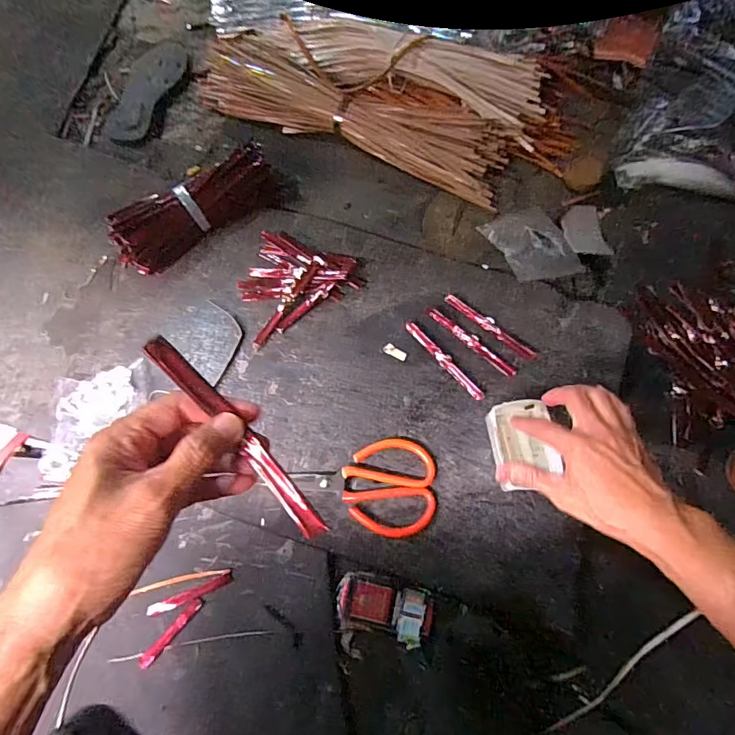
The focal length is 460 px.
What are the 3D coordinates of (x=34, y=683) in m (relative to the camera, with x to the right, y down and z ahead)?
(-0.152, 0.144, 0.209)

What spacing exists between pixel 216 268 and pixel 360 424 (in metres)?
0.319

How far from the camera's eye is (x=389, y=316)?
0.632 m

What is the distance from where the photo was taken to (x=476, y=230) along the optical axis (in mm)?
678

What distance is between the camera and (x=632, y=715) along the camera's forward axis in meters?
0.496

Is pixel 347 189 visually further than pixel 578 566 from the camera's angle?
Yes

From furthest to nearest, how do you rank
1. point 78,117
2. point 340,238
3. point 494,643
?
1. point 78,117
2. point 340,238
3. point 494,643

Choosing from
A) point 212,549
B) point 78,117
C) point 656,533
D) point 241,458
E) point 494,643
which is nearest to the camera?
point 241,458

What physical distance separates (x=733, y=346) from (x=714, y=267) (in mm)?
117

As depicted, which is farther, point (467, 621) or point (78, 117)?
point (78, 117)

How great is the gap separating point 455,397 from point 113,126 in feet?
2.427

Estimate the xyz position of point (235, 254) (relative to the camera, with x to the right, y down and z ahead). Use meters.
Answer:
(-0.195, -0.166, 0.677)

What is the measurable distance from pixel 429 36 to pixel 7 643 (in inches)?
33.70

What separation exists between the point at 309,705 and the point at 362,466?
0.267m

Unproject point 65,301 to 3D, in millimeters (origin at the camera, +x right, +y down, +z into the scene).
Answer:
(-441, -96, 668)

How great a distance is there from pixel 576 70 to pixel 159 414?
870 millimetres

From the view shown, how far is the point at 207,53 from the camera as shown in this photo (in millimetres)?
779

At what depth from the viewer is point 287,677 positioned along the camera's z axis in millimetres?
521

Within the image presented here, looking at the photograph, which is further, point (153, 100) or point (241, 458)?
point (153, 100)

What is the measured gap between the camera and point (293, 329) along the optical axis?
632mm

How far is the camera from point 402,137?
726mm

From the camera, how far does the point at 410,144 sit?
0.727 m

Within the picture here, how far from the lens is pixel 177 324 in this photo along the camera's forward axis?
2.141 ft
